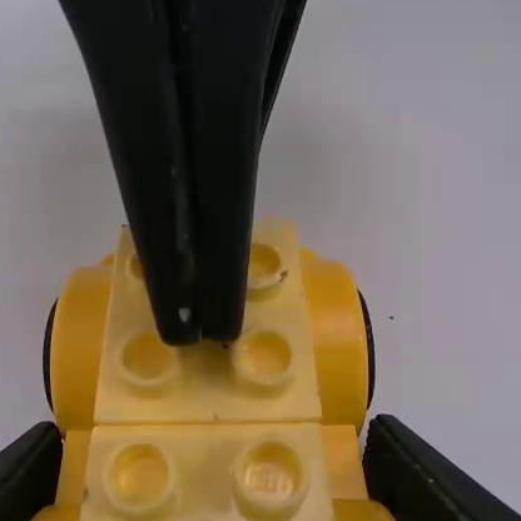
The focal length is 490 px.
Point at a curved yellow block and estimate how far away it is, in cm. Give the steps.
Position in the image: (331, 289)
Endpoints: (328, 260), (350, 424)
Size in pixels = √((350 − 328)² + (424 − 260)²) = 165 px
Physical size ≈ 2.9 cm
Distance = focal length × physical size ÷ size in pixels = 490 × 2.9 ÷ 165 = 8.6 cm
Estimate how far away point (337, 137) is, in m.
0.162
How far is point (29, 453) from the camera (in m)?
0.079
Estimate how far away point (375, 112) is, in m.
0.170
